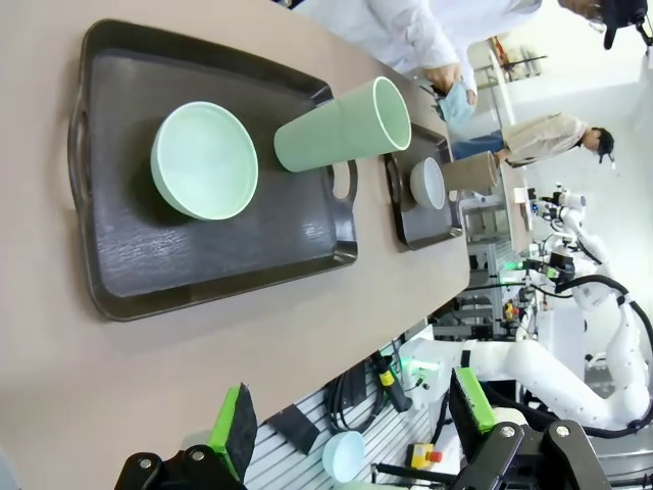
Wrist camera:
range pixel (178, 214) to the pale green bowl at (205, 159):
6.7 centimeters
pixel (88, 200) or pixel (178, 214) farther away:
Pixel (178, 214)
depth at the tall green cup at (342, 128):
41.2 centimeters
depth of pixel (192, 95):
40.2 centimeters
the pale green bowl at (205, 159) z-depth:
37.2 centimeters
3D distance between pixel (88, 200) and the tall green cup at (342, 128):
28.3 centimeters
